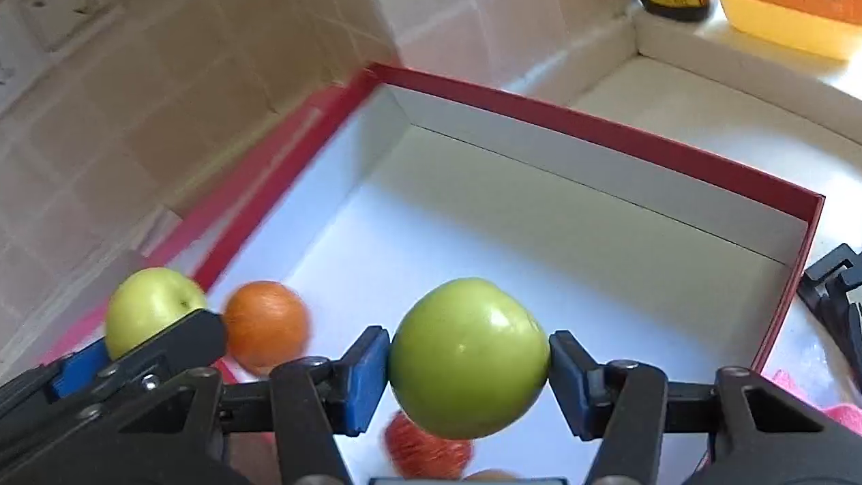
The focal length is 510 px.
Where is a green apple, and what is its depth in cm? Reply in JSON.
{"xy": [470, 351], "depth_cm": 11.7}
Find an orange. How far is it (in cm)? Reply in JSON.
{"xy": [265, 317], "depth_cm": 29.1}
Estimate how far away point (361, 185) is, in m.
0.381
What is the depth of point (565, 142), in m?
0.282
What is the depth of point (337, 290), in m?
0.331
